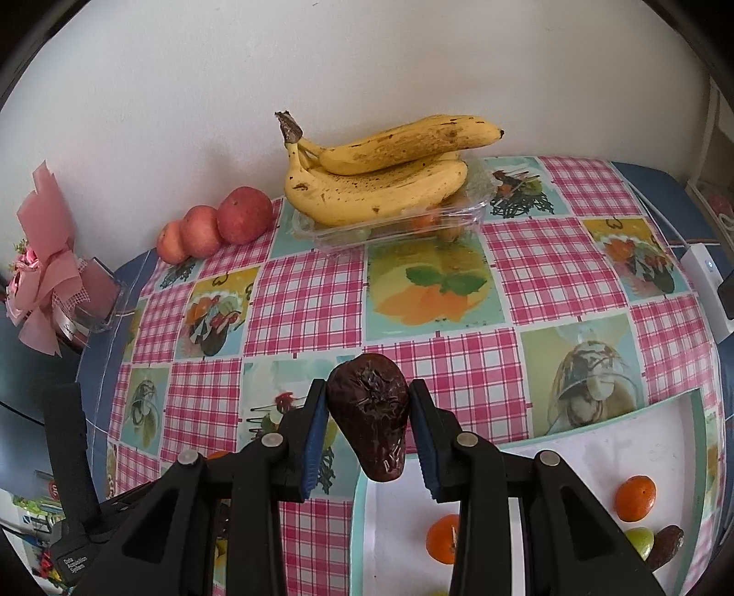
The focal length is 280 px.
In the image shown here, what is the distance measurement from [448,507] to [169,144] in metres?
0.540

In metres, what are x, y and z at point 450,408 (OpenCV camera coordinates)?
(0.061, 0.068, 0.190)

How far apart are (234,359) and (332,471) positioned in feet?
0.483

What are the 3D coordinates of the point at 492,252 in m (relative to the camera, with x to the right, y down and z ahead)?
(0.118, -0.058, 0.239)

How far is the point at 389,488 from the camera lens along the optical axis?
0.566 feet

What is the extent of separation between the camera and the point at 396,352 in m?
0.218

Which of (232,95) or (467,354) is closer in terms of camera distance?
(467,354)

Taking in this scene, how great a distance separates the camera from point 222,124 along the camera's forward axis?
0.278m

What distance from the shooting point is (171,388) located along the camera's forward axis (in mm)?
271

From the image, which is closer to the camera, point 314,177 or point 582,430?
point 582,430

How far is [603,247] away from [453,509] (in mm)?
279

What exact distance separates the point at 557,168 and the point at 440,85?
183 millimetres

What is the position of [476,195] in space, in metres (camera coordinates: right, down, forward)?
(0.092, -0.100, 0.208)

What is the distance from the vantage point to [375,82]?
0.244 m

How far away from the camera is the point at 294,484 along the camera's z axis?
0.064 meters

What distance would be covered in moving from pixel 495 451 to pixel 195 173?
483mm

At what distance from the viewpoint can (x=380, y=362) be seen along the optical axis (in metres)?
0.114

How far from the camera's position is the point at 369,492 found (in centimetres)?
16.8

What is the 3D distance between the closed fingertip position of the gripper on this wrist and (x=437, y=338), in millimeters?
102

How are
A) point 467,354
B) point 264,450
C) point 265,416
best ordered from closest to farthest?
1. point 264,450
2. point 467,354
3. point 265,416

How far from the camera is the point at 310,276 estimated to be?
0.285 m

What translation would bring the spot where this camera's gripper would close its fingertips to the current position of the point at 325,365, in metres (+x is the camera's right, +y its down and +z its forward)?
(-0.035, 0.006, 0.102)

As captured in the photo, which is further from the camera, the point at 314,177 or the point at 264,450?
the point at 314,177

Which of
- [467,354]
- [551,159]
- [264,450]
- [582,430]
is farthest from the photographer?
[551,159]

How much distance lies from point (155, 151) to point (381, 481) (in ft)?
1.652

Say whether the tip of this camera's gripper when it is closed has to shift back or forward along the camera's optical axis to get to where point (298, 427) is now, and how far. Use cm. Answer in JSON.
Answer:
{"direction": "back", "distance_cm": 4.5}

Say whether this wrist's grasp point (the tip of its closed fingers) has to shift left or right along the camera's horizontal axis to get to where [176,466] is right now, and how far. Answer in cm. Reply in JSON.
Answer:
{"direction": "left", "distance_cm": 5.5}
